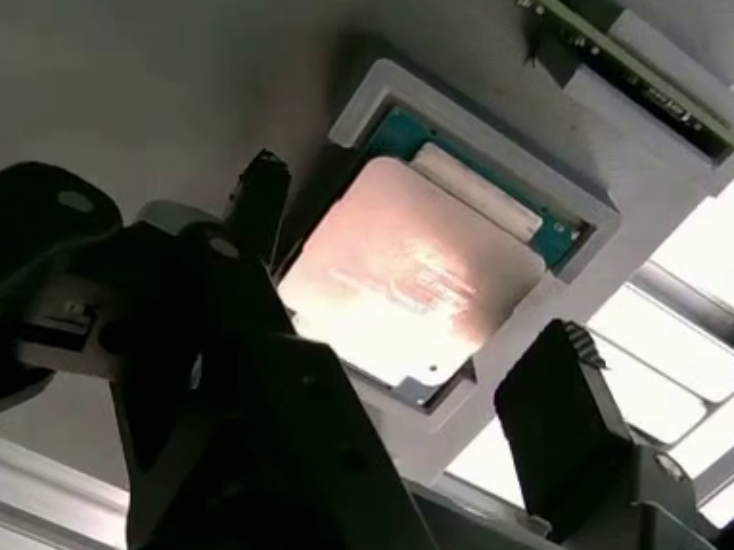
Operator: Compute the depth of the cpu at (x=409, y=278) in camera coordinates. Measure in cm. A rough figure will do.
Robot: 15 cm
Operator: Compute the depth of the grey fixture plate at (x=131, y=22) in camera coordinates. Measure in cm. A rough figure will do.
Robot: 14 cm
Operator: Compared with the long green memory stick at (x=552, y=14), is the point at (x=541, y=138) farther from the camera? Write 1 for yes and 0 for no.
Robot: 1
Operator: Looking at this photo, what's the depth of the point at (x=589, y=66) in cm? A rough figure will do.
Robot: 12 cm
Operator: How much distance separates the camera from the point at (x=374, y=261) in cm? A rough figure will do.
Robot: 15 cm
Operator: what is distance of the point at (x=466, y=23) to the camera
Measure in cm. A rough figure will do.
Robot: 14 cm
